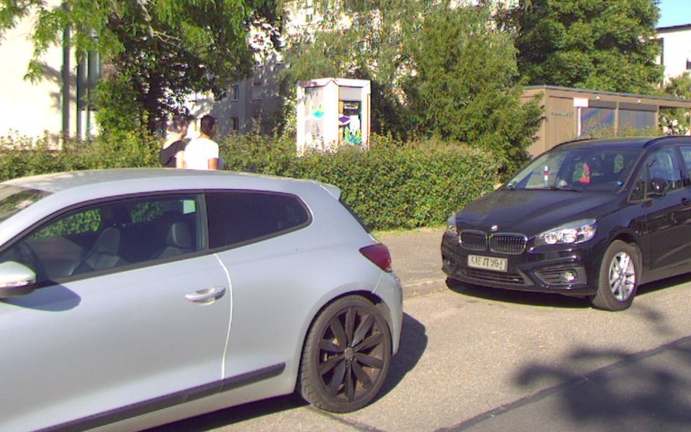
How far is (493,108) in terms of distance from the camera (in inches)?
858

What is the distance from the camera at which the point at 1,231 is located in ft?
10.6

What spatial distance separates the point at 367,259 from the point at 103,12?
29.6 ft

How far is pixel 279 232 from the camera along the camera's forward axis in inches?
166

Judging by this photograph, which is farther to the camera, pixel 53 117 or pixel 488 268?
pixel 53 117

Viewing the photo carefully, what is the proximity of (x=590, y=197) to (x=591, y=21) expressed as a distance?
30.9 meters

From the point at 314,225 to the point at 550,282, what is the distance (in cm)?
315

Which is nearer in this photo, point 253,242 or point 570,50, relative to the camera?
point 253,242

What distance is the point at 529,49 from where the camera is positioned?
123ft

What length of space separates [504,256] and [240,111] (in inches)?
2319

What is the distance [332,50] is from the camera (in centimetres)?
2844

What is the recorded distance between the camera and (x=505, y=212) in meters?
7.20

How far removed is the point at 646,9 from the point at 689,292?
1272 inches

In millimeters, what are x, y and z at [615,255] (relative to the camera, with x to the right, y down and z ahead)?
(2534, 345, 7150)

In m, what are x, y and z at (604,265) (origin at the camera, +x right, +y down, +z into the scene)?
(2.39, 0.42, 7.02)

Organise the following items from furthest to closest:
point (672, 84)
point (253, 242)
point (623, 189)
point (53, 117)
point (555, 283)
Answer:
point (672, 84)
point (53, 117)
point (623, 189)
point (555, 283)
point (253, 242)

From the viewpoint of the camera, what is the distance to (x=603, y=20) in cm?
3432

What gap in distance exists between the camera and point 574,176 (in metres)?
8.23

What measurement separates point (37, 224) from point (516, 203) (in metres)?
5.11

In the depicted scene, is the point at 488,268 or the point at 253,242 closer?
the point at 253,242

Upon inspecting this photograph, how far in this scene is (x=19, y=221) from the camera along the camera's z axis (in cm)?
327

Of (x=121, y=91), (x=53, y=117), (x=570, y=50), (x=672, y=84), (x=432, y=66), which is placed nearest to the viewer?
(x=121, y=91)

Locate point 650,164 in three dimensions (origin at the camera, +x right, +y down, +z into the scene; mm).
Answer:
(3424, -571, 8456)
